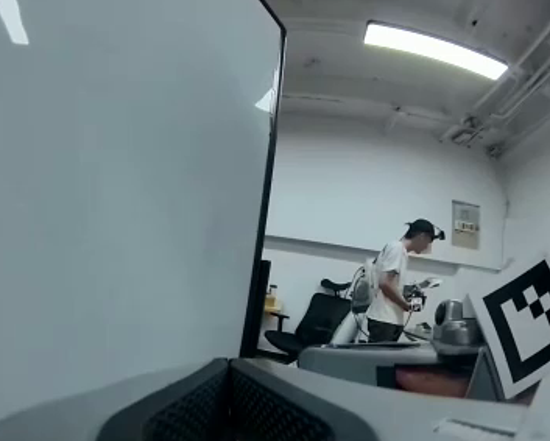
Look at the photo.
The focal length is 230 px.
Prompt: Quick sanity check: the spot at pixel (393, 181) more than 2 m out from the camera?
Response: Yes

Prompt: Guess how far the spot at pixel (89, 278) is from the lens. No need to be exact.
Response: Approx. 0.2 m

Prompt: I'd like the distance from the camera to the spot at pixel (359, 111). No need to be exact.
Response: Approx. 2.9 m

